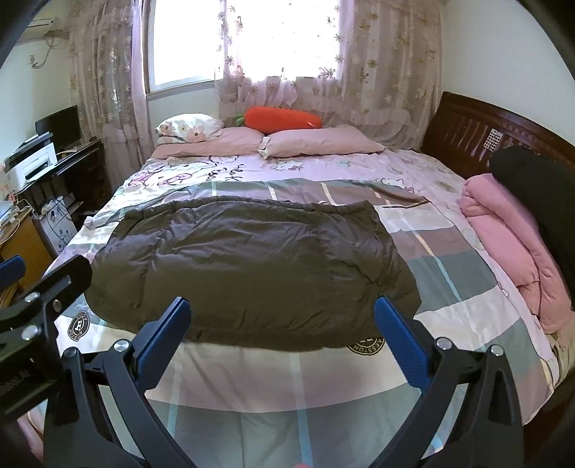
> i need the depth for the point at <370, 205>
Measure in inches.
Approximately 17.3 in
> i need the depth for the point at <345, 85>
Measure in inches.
Approximately 48.1 in
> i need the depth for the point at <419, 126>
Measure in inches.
Approximately 52.7 in
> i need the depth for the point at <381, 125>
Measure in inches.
Approximately 53.4 in
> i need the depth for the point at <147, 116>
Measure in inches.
Approximately 50.1 in
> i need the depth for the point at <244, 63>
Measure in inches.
Approximately 43.5 in
